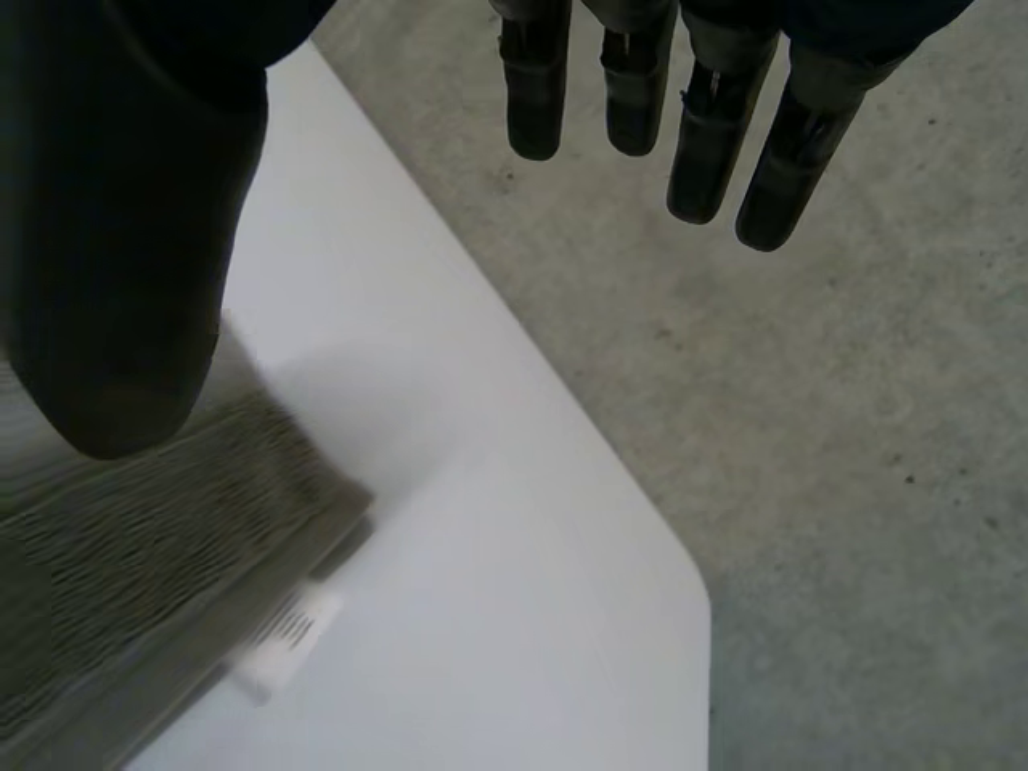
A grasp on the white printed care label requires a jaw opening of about 2.0 centimetres.
